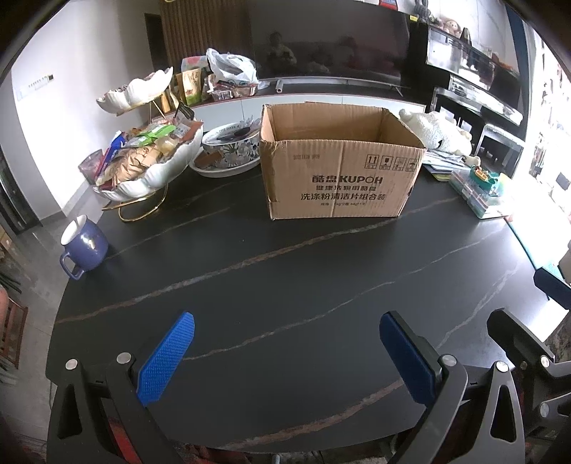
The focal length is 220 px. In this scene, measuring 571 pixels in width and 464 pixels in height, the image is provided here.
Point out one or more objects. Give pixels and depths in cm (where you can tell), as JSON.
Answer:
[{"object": "patterned bowl", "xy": [228, 149], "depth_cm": 43.8}, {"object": "two-tier shell-shaped snack stand", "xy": [142, 157], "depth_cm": 31.7}, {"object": "blue mug", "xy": [84, 246]}]

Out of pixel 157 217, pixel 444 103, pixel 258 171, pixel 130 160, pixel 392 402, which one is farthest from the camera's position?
pixel 444 103

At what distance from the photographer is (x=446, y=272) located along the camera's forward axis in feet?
0.943

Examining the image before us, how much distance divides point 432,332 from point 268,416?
9.13 inches

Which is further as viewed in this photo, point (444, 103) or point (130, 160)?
point (444, 103)

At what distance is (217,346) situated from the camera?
0.800 feet

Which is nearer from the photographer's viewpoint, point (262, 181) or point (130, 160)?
point (130, 160)

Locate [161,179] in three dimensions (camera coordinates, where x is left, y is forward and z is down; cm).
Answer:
(22.6, 34.0, -12.5)

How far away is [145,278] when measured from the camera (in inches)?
12.14

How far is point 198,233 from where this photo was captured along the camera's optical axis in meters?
0.364

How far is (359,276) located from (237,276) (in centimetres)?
17.3

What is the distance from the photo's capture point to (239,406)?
0.198 m

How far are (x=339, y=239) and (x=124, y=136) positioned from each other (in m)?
0.529

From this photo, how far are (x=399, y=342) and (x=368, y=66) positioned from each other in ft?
6.180

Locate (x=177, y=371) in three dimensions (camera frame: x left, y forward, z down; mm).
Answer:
(136, 222, 155)

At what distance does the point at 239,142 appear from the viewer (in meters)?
0.432

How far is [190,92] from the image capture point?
111.5 centimetres

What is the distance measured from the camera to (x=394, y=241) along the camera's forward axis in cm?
33.2
